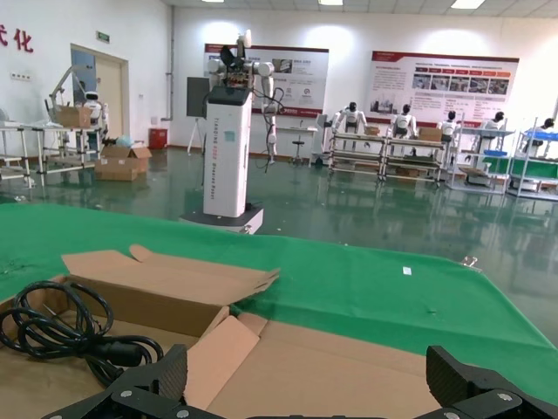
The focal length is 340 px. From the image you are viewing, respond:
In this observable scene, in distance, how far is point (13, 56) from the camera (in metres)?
4.421

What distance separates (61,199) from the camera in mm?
3696

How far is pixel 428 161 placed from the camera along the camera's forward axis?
570.8 centimetres

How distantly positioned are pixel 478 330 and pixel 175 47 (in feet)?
25.030

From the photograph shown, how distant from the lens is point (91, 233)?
0.774 meters

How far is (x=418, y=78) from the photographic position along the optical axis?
607.8 cm

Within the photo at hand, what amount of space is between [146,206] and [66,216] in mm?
2968

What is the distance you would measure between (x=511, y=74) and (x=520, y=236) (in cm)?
372.3

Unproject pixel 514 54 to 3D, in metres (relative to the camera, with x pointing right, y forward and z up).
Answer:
(3.978, 5.741, 2.668)

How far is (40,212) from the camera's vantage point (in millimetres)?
875

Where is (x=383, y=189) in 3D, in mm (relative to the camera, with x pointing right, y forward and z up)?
(1544, 5156, 328)

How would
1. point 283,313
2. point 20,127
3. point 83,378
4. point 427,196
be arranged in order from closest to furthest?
point 83,378, point 283,313, point 20,127, point 427,196

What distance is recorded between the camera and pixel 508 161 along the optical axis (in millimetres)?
5132

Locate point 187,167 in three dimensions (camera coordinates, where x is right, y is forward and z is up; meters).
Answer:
(-1.567, 5.760, 0.748)

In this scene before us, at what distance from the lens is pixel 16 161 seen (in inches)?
171.56

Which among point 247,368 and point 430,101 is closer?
point 247,368

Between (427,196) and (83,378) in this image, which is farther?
(427,196)

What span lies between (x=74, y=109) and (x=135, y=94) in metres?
1.979

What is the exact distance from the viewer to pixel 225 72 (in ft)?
8.295

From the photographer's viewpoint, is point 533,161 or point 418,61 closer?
point 533,161

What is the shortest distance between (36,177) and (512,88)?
295.12 inches

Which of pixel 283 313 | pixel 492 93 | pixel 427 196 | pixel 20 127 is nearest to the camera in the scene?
pixel 283 313

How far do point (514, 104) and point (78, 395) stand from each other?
23.872ft
